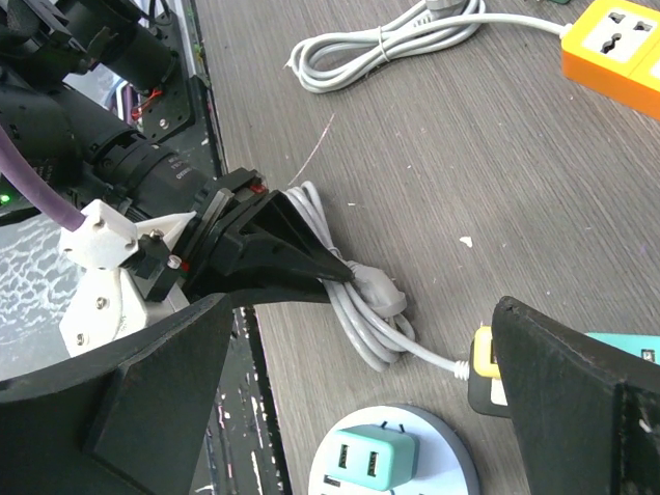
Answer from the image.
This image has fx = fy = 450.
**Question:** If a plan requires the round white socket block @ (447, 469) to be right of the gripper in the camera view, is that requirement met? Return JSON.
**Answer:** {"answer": "yes"}

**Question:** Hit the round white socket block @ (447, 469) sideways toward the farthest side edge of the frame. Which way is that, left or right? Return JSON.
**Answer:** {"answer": "left"}

